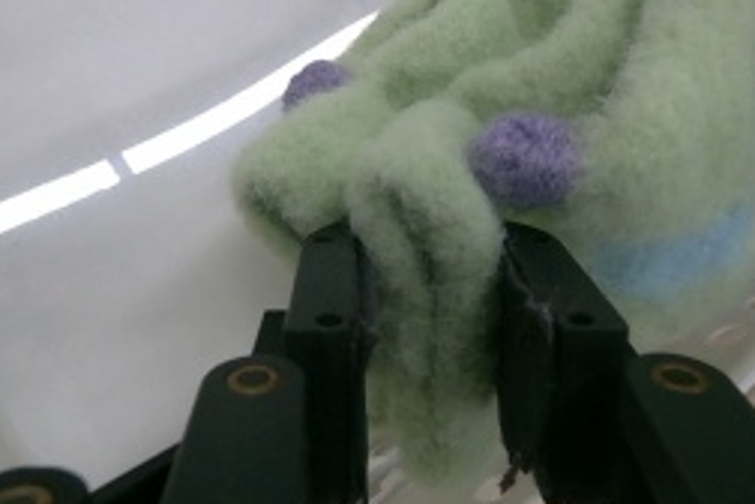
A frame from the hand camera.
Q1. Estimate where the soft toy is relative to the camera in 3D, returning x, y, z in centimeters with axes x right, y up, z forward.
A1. (2.4, 1.8, 9.1)

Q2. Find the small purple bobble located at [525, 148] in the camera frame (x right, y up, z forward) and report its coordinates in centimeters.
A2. (2.1, 1.1, 8.8)

